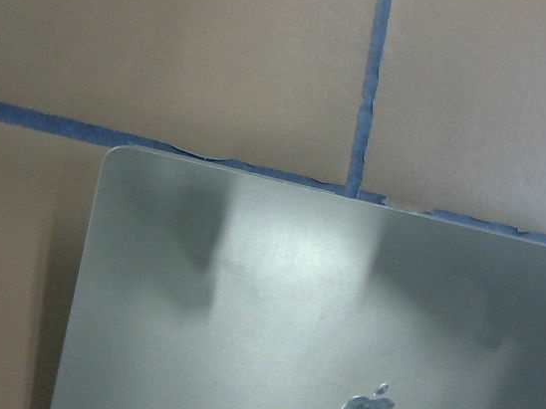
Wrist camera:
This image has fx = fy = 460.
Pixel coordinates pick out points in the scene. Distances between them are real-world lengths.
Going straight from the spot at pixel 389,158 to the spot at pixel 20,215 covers 21.6 centimeters.
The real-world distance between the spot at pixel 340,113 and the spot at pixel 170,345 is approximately 16.8 centimeters.
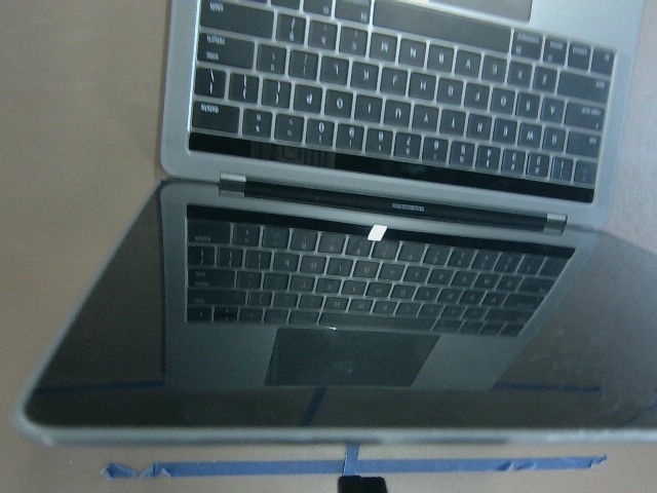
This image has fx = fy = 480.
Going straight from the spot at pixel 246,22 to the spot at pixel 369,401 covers 23.7 centimeters.
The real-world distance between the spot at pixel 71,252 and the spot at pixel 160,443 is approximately 22.0 centimeters.
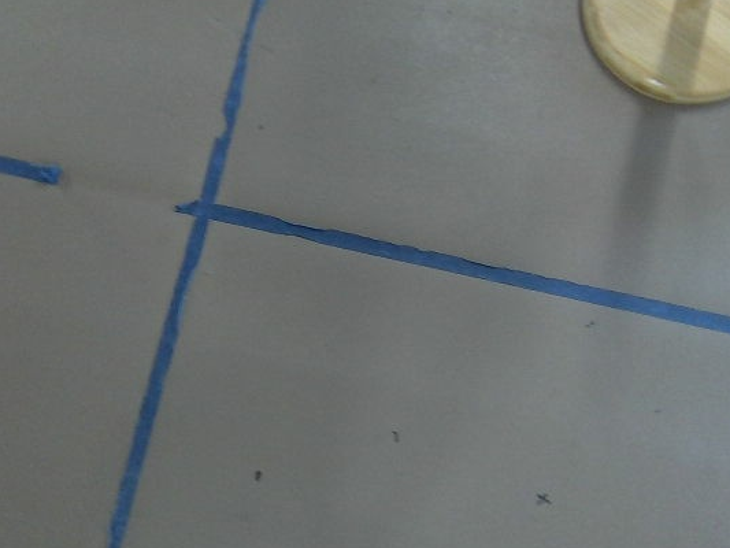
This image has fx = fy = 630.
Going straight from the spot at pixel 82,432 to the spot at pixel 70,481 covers 2.9 centimeters.
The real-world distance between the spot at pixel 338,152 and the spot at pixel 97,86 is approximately 15.4 centimeters.
